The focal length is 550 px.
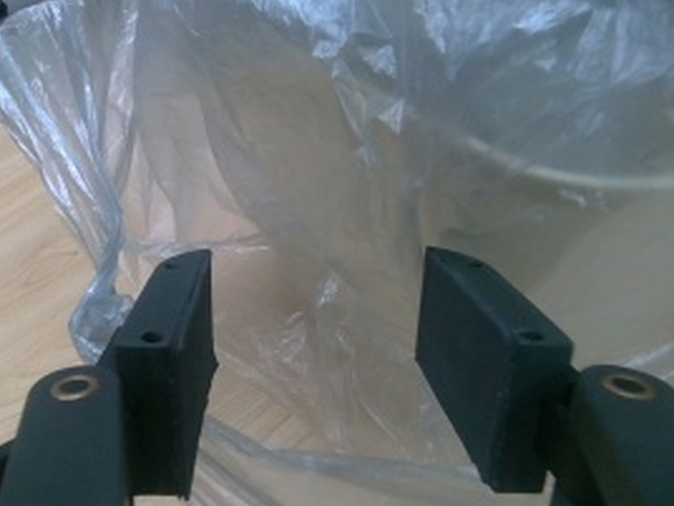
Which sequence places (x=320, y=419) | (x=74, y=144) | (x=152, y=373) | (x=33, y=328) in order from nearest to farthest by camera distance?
(x=152, y=373) → (x=74, y=144) → (x=320, y=419) → (x=33, y=328)

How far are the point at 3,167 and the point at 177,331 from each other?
0.333 metres

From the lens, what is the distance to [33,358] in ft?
0.781

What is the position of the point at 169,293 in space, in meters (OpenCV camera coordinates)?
(-0.027, 0.007, 0.086)

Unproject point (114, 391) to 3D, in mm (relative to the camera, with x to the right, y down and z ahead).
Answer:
(-27, 17, 63)

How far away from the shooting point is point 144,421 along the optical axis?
0.071 metres

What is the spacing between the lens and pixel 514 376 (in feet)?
0.247

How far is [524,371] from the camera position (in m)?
0.075

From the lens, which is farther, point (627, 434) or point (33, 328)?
point (33, 328)

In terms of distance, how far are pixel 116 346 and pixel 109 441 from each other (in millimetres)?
18

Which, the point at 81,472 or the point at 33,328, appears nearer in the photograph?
the point at 81,472

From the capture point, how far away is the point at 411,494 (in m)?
0.190

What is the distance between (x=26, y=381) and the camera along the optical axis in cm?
23.0

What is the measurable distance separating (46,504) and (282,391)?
6.94 inches

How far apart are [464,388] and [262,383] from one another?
0.145m

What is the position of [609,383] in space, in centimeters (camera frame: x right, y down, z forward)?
(3.3, 1.6, 7.2)

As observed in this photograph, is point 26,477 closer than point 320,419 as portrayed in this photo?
Yes

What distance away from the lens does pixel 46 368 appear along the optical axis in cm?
23.4

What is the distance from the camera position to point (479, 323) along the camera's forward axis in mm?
85

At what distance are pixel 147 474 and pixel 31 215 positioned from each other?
28.1 cm

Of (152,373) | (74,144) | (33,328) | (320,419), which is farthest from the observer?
(33,328)

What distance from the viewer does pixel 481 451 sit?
82mm

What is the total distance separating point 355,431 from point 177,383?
146 mm
